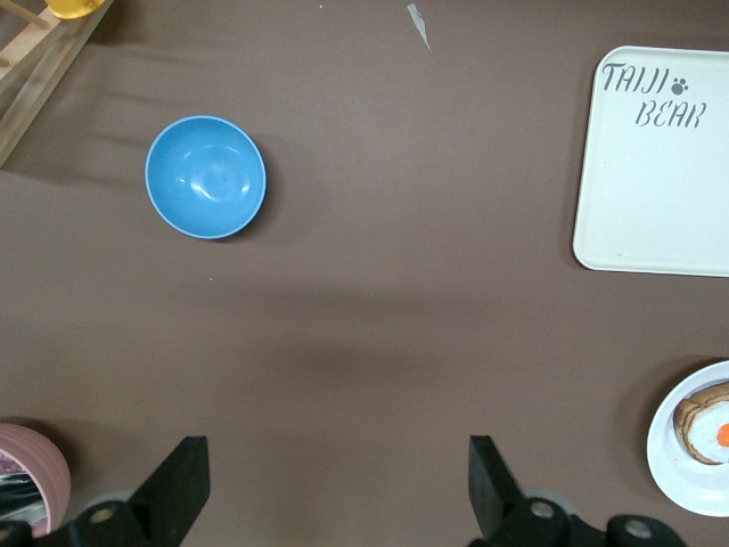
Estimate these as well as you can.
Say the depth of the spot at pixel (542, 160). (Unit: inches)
21.3 inches

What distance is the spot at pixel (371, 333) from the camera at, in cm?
57.5 centimeters

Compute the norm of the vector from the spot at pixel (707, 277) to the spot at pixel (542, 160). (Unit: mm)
270 millimeters

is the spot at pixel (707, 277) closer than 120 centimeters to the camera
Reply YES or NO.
YES

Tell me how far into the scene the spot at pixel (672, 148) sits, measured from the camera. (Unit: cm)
53.7 centimeters

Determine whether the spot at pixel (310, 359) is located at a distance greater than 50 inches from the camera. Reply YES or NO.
NO

